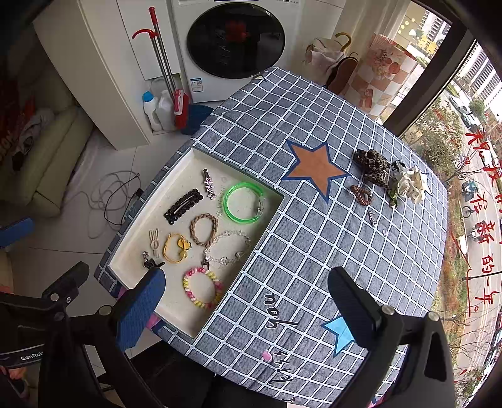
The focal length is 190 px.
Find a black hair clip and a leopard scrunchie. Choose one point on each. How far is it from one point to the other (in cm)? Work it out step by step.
Black hair clip: at (184, 205), depth: about 35.4 cm
Leopard scrunchie: at (373, 168), depth: about 35.7 cm
Offset in the image plane: about 41.2 cm
Depth offset = 35.7 - 35.4 = 0.3 cm
Distance = sqrt(offset in the image plane^2 + depth offset^2) = sqrt(41.2^2 + 0.3^2) = 41.2 cm
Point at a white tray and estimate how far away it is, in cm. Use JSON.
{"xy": [185, 163], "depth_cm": 37.9}
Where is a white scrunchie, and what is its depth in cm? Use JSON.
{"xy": [411, 183], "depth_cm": 32.2}
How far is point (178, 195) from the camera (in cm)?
36.5
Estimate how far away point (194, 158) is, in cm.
39.3
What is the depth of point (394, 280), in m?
0.317
